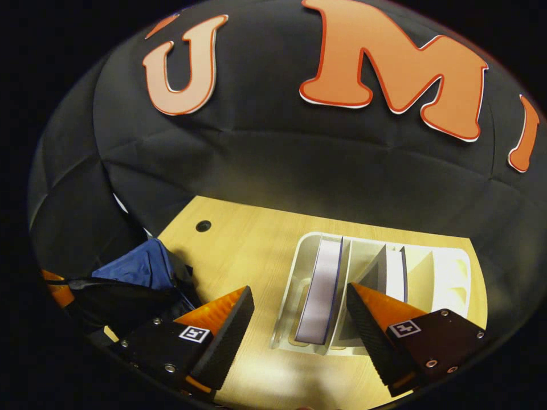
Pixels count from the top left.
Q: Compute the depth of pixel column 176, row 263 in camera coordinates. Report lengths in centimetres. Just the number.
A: 35.4
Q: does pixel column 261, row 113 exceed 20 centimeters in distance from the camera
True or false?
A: True
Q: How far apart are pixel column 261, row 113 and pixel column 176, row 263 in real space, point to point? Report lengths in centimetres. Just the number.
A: 39.9
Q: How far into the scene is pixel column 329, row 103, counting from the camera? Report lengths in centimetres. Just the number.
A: 25.1
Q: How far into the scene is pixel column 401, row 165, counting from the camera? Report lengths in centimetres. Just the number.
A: 29.8
